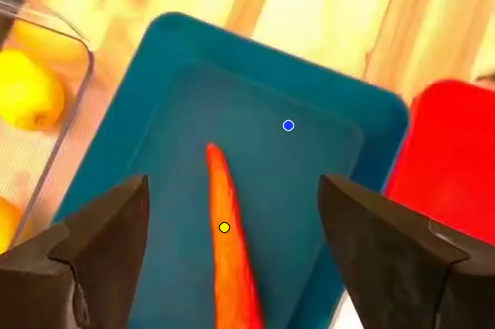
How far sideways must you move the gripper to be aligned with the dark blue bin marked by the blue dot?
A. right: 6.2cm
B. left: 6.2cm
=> A. right: 6.2cm
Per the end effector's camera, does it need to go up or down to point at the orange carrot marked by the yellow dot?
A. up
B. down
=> B. down
